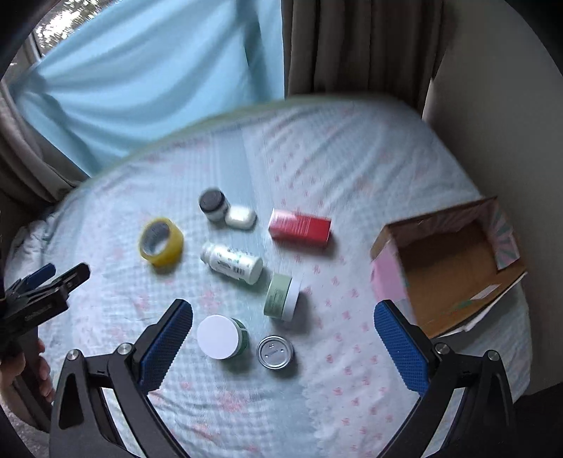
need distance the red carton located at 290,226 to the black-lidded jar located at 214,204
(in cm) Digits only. 15
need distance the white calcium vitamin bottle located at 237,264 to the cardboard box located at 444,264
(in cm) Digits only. 38
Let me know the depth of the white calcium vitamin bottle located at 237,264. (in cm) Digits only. 34
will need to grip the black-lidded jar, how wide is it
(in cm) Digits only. 5
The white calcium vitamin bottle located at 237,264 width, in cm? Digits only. 5
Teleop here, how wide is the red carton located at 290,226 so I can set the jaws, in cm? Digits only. 5
